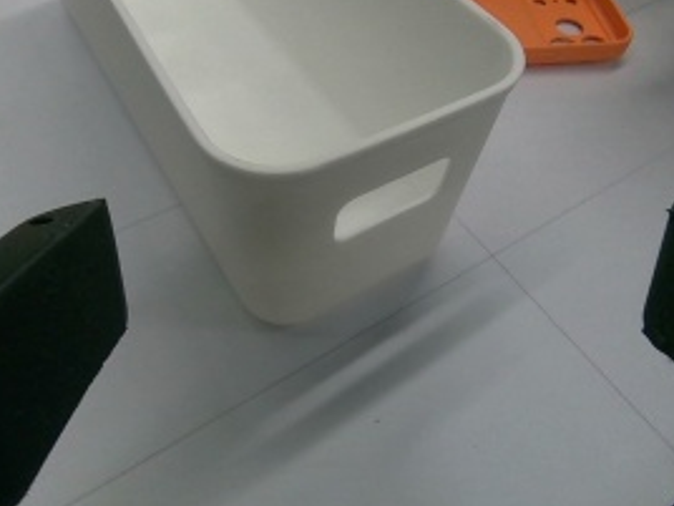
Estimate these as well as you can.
(1) Looking at this photo, what's the depth of the surface at (602, 290)? I need it in mm. Just the number.
Solution: 220
(2) What's the z-distance of the surface at (46, 240) from the camera? I need it in mm. Just the number.
Solution: 74
(3) Along the viewing direction, how far away is the surface at (602, 399)? I need it in mm. Just the number.
Solution: 193
(4) What distance separates the surface at (521, 84) from the camera? I need it in mm. Just the number.
Solution: 291
(5) Need depth of the surface at (207, 210) from the camera. I need it in mm. Just the number.
Solution: 174
